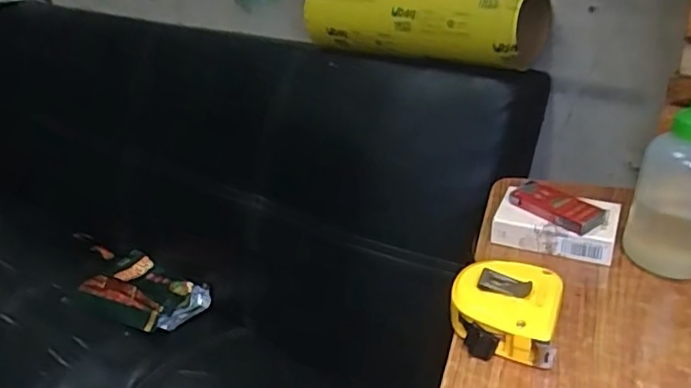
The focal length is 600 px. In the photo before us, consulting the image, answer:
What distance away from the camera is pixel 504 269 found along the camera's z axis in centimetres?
40.2

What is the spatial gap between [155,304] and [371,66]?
51.2cm

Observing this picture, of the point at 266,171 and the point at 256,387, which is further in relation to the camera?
the point at 266,171

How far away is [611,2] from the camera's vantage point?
2.163ft

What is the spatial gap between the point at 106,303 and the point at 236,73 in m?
0.441

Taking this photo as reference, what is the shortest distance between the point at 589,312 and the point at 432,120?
1.298 ft

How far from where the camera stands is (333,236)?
81.2 cm

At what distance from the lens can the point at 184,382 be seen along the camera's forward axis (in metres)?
0.835

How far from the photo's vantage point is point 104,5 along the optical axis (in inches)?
55.20

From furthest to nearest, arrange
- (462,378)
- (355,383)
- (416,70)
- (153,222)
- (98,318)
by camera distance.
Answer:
1. (153,222)
2. (98,318)
3. (355,383)
4. (416,70)
5. (462,378)

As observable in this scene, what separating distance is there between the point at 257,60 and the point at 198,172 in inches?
8.49

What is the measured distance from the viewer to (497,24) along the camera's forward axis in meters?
0.629

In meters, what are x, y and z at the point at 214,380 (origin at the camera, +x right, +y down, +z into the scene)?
(-0.185, 0.263, 0.841)

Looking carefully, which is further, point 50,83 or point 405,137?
point 50,83

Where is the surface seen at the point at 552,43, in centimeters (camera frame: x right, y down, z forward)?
(24.2, -17.6, 69.9)

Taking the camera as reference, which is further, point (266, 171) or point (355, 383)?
point (266, 171)

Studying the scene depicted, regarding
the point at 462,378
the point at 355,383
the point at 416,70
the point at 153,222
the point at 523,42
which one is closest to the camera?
the point at 462,378

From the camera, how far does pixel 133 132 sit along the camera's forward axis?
3.672 feet

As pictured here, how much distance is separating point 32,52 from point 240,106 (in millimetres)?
598

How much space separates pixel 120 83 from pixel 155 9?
0.730 ft

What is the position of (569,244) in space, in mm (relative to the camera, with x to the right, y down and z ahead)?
(168, 38, 448)

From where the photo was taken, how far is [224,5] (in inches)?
45.15

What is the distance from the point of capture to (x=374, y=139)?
2.761 ft
